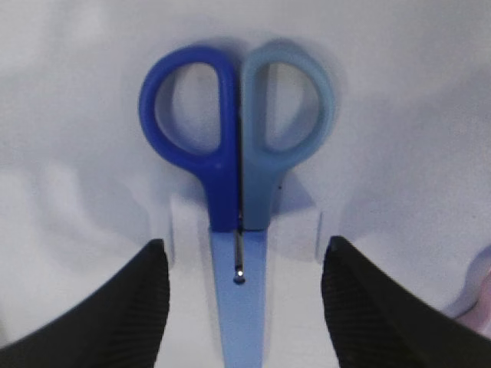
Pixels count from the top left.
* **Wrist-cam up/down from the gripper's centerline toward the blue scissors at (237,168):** up
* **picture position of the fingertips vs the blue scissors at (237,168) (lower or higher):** lower
